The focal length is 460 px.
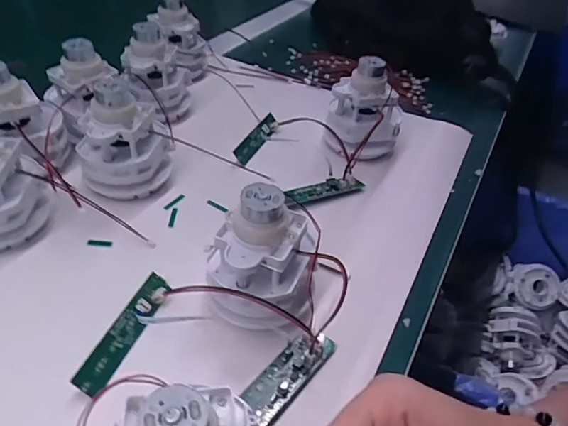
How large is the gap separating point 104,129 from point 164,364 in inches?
6.70

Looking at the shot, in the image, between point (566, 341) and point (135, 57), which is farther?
point (566, 341)

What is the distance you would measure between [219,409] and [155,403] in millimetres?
39

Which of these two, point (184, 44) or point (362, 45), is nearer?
point (184, 44)

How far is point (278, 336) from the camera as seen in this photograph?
0.274 metres

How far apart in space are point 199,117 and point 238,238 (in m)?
0.260

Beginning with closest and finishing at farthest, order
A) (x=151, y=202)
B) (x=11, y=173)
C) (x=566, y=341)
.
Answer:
(x=11, y=173), (x=151, y=202), (x=566, y=341)

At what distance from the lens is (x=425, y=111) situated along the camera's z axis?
20.90 inches

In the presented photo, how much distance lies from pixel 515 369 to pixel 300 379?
1.733 ft

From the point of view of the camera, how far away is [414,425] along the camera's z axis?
0.165 m

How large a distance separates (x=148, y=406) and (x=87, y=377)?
0.337ft

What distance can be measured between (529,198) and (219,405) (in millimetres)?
694

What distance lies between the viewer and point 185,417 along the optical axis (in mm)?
157

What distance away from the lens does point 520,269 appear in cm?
76.1

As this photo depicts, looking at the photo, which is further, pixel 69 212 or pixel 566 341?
pixel 566 341

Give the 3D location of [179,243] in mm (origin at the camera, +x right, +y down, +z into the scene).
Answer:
(-76, 22, 332)

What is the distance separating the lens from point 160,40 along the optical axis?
421 millimetres

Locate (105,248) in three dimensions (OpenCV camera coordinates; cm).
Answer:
(-12.8, 2.6, 32.6)

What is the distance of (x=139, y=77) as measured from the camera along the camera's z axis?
16.50 inches

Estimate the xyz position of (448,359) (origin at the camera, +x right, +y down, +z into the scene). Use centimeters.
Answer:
(23.7, 21.2, 66.0)

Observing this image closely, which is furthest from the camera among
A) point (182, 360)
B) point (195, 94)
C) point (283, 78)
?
point (283, 78)

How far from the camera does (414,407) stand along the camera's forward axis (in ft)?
0.555

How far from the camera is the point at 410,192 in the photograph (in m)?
0.505
